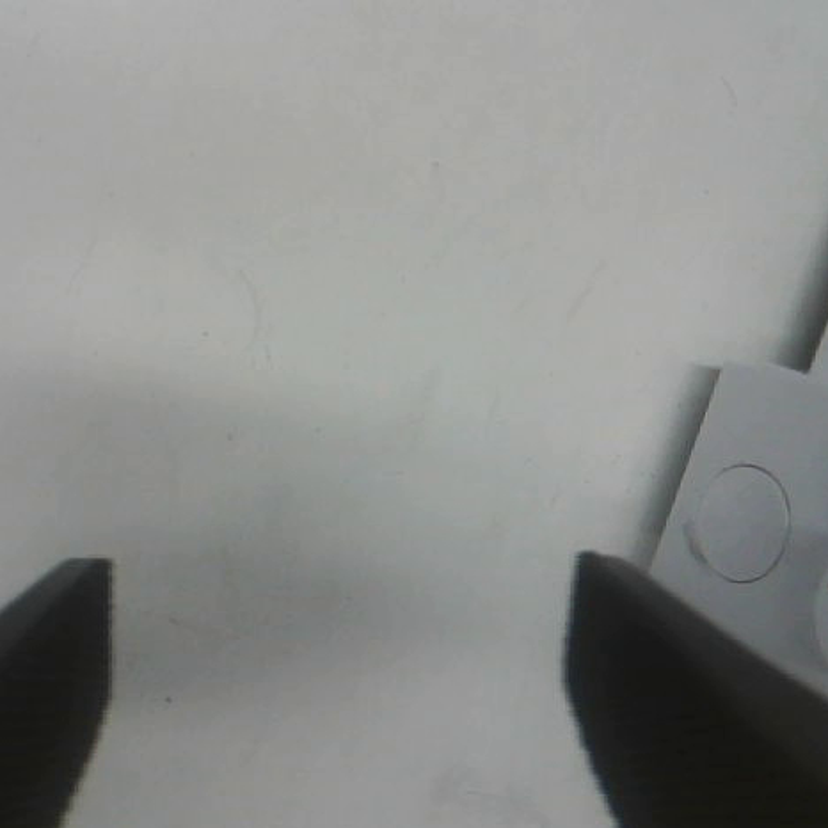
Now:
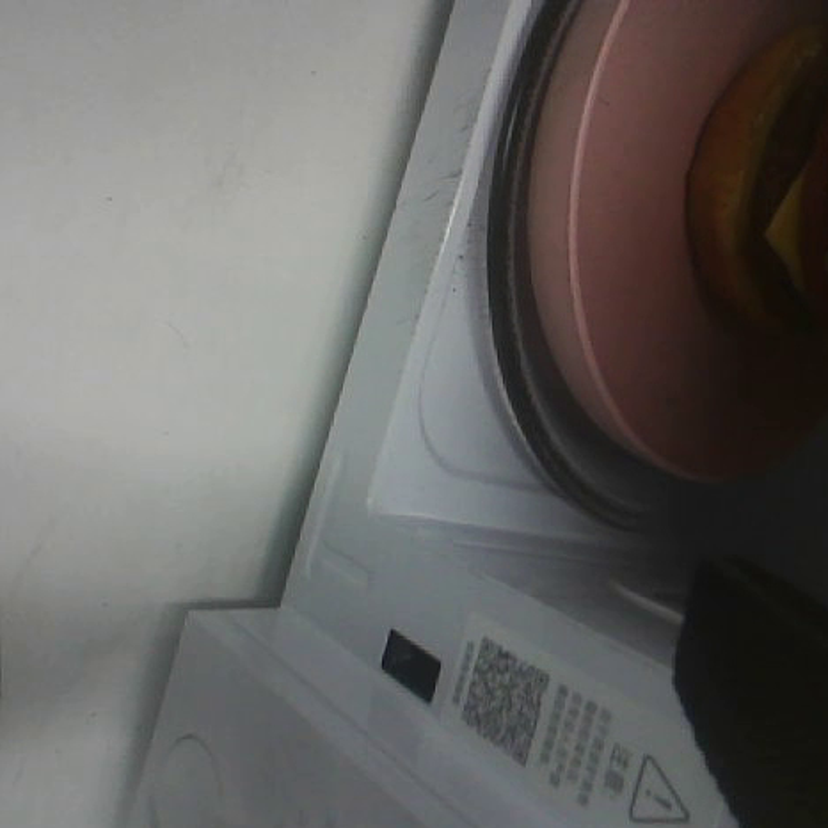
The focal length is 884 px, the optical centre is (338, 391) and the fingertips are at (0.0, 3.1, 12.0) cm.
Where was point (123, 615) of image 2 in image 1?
[653, 365]
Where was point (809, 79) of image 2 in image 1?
out of view
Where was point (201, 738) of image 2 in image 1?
[755, 464]
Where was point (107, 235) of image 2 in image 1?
out of view
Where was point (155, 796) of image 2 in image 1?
[692, 525]
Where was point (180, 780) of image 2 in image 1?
[727, 506]
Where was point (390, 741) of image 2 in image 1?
out of view
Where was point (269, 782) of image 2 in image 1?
out of view
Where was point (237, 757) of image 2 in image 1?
[811, 472]
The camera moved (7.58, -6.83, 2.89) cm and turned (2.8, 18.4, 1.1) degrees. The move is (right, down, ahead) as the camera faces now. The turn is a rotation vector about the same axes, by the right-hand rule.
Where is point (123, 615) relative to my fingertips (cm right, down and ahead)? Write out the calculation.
In image 1: (653, 365)
Lens distortion: small
Corrected for the turn = (653, 365) rotated by (-2.8, -18.4, -1.1) degrees = (357, 406)
Disparity in x = 357 − 123 = 234 px
Pixels from centre = 357 − 338 = 19 px
Depth = (focal length × move right − pixels from centre × move ahead) ÷ disparity = (884 × 7.58 − 19 × 2.89) ÷ 234 = (6700.72 − 54.91) ÷ 234 = 6645.81 ÷ 234 = 28.4 cm
Right of the camera = (x − centre x) × depth ÷ focal length = (123 − 338) × 28.4 ÷ 884 = -6.9 cm
Down from the camera = (y − centre y) × depth ÷ focal length = (615 − 391) × 28.4 ÷ 884 = 7.2 cm
Offset = (right, down, depth) − fingertips = (-6.9, 7.2, 28.4) − (0.0, 3.1, 12.0) = (-6.9, 4.1, 16.4) cm
Between the fingers? no
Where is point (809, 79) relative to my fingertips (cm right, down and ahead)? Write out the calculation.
In image 1: out of view, so can't triangulate
Depth ≈ 29.4 cm
Right of the camera ≈ 15.5 cm
Down from the camera ≈ -10.2 cm
Offset = (right, down, depth) − fingertips = (15.5, -10.2, 29.4) − (0.0, 3.1, 12.0) = (15.5, -13.3, 17.4) cm
Between the fingers? no
